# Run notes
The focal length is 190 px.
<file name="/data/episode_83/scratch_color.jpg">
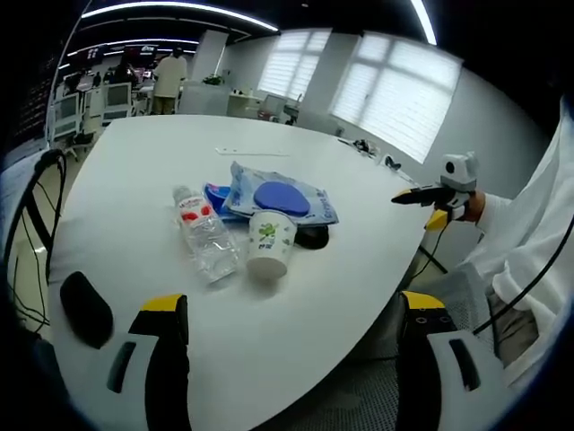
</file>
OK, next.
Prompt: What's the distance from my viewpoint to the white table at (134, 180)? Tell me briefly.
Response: Estimated at 30.3 cm.

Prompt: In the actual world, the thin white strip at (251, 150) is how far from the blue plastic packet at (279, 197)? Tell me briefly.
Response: Estimated: 36.9 cm.

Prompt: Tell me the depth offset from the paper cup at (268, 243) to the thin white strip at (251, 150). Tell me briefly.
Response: Close to 40.7 cm.

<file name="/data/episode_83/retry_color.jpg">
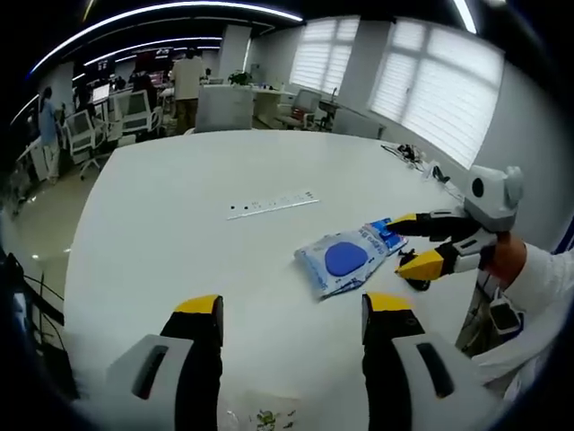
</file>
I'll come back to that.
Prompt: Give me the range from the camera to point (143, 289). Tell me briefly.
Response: About 23.7 cm.

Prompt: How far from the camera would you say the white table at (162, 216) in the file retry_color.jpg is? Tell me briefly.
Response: Maybe 37.1 cm.

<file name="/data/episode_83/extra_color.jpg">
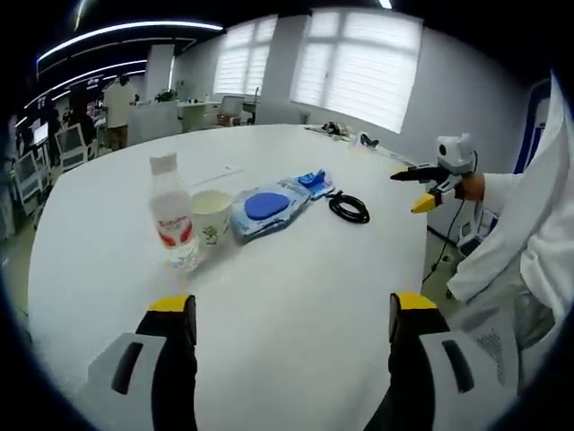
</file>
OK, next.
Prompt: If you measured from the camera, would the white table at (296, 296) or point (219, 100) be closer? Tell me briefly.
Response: It's the white table at (296, 296).

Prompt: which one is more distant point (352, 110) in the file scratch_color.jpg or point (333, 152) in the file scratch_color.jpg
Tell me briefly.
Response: Point (352, 110) in the file scratch_color.jpg is the more distant one.

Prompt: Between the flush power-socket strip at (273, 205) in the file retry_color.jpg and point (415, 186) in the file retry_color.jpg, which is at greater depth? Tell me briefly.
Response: Looks like point (415, 186) in the file retry_color.jpg.

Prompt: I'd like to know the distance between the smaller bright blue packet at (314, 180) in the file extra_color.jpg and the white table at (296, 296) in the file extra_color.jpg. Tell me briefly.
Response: It comes to 35.6 cm.

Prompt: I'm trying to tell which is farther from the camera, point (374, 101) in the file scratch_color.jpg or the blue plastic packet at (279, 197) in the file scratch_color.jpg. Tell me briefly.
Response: I'd go with point (374, 101) in the file scratch_color.jpg.

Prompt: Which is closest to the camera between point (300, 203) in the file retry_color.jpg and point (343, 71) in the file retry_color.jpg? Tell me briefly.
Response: Going with point (300, 203) in the file retry_color.jpg.

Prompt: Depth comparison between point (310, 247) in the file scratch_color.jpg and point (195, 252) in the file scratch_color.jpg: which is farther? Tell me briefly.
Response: Point (310, 247) in the file scratch_color.jpg, it's more distant.

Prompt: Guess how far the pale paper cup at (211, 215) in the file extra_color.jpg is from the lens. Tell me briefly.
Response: Maybe 24.9 cm.

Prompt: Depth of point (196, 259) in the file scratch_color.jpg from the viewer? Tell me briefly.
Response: That's 21.7 cm.

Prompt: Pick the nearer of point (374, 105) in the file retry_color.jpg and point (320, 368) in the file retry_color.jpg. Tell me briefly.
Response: Point (320, 368) in the file retry_color.jpg is closest.

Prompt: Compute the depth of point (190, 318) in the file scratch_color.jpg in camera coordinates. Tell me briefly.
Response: About 16.9 cm from the camera.

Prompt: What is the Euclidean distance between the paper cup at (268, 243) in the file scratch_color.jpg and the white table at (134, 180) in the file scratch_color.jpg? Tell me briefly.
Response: The distance is about 34.5 cm.

